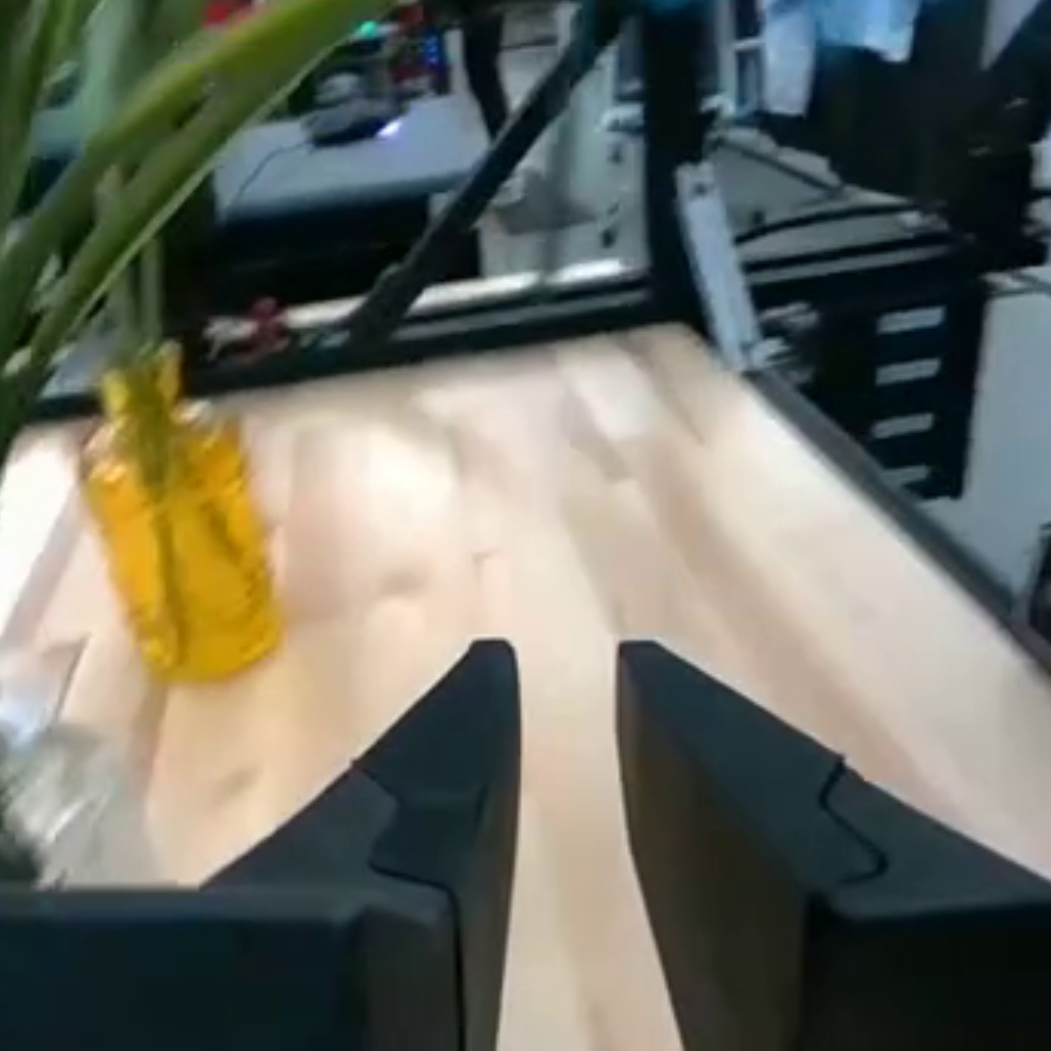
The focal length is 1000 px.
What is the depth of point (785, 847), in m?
0.063
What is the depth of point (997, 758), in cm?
32.1
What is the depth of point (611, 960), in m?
0.273
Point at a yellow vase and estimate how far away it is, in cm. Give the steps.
Position in the image: (182, 531)
Endpoints: (131, 370), (231, 672)
Size in the image = √((231 - 131)² + (672 - 370)²) = 318 px
True size ≈ 12.8 cm
Distance from the camera = focal length × true size / size in the image = 1000 × 12.8 / 318 = 40.3 cm
